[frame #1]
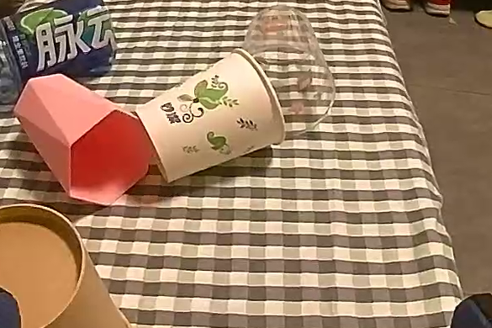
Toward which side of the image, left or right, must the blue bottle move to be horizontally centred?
Right

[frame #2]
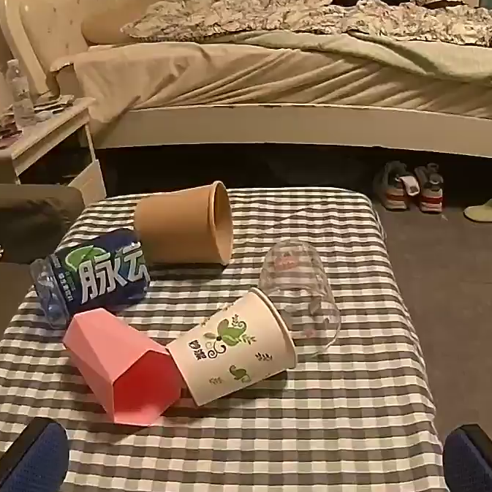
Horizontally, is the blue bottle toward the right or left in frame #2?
Left

